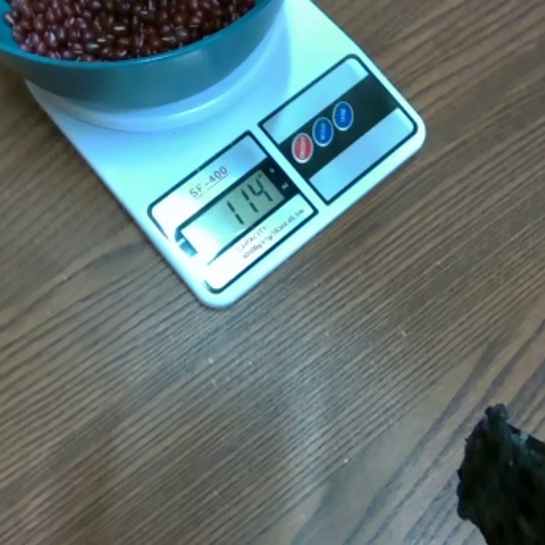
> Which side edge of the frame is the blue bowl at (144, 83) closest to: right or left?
left
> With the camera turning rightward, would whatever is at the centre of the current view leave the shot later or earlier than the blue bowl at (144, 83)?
later
